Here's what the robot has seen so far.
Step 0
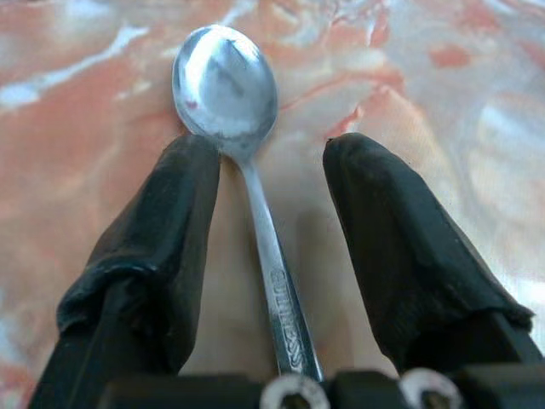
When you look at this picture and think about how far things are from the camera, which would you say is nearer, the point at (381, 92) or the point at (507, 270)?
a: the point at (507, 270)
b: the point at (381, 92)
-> a
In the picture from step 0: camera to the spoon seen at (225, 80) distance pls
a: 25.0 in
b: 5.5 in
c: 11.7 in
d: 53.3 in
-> b
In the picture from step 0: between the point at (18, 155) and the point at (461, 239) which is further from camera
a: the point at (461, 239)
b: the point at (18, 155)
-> b
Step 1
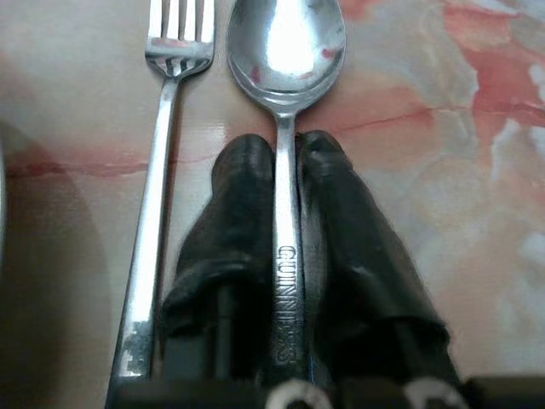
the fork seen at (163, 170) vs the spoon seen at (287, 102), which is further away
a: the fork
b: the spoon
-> b
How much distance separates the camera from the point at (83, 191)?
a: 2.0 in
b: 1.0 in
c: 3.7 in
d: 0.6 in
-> c
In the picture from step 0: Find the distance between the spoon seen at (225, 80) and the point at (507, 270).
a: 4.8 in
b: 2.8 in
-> a
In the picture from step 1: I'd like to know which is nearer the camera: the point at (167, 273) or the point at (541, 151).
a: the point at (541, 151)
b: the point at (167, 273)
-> b
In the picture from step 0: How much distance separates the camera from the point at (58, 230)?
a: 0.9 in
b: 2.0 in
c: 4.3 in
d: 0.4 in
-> c
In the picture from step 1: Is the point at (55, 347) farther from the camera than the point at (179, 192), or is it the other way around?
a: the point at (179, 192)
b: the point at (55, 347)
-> a
